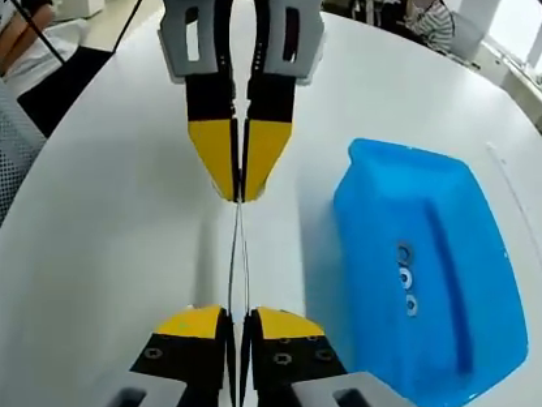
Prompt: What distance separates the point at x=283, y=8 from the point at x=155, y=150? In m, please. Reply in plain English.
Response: The distance from the point at x=283, y=8 to the point at x=155, y=150 is 0.14 m.

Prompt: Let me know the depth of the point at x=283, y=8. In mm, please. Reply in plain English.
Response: The point at x=283, y=8 is at a depth of 102 mm.

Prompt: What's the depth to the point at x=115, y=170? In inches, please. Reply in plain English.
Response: Seen from the camera, the point at x=115, y=170 lies at a depth of 7 in.

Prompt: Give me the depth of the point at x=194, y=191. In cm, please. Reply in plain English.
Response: The point at x=194, y=191 is at a depth of 18 cm.

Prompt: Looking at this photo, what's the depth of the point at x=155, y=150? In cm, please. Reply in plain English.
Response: From where the picture was taken, the point at x=155, y=150 is about 20 cm away.

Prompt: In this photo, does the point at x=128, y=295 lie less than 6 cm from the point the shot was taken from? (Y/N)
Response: N.

